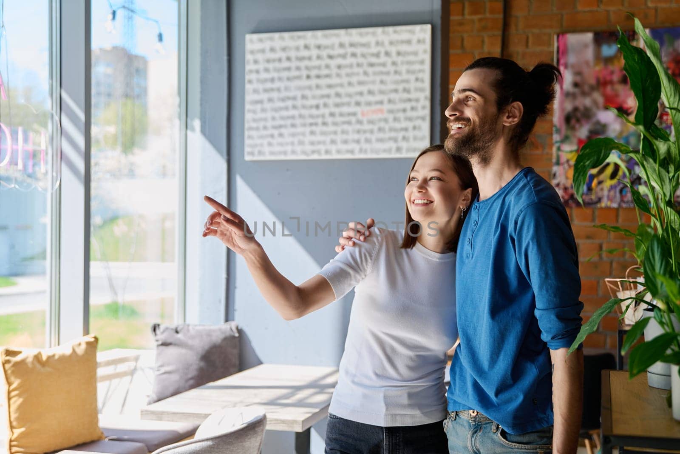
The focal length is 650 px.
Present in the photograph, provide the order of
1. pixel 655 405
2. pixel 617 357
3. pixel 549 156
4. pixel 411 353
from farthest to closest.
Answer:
pixel 549 156
pixel 617 357
pixel 411 353
pixel 655 405

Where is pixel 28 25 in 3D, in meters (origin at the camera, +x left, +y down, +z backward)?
(1.40, -0.91, -2.91)

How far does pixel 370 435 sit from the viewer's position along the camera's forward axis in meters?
1.64

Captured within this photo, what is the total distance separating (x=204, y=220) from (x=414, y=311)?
7.06 ft

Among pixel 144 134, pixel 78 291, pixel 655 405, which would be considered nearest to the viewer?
pixel 655 405

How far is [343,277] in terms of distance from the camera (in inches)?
66.3

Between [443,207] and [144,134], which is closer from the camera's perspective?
[443,207]

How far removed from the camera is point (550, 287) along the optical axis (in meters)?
1.33

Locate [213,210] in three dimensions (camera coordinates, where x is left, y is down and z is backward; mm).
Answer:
(691, -90, -3523)

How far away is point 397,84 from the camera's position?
3.13 metres

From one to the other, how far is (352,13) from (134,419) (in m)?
2.24

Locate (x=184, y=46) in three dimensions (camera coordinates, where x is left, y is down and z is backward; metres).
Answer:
(0.91, -1.06, -3.79)

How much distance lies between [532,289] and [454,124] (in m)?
0.45

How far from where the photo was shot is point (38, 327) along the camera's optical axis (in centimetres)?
298

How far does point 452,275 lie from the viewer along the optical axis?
1727mm

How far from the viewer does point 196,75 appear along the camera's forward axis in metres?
3.67

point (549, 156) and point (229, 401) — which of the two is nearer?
point (229, 401)

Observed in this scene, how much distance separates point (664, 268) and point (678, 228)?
0.27 m

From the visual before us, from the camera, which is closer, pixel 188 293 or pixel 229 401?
pixel 229 401

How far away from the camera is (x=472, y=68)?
5.43 feet

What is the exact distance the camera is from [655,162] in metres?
1.24

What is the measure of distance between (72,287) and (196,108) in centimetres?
122

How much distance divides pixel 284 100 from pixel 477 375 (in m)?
2.14
